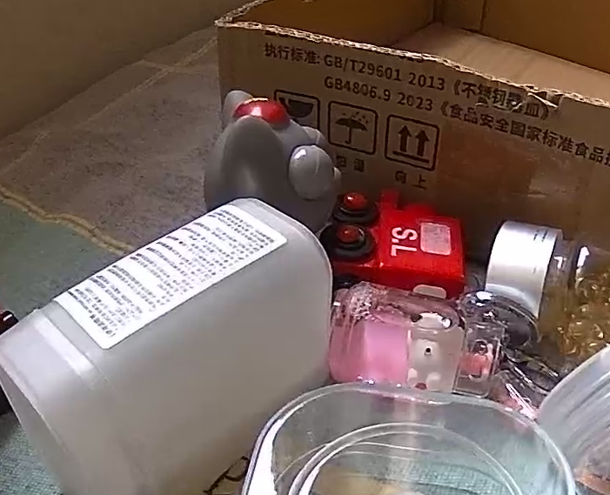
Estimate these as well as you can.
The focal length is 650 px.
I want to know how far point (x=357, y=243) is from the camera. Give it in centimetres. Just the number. 21.5
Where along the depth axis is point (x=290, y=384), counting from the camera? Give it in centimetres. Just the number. 17.0
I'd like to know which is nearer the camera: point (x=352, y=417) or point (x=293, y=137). point (x=352, y=417)
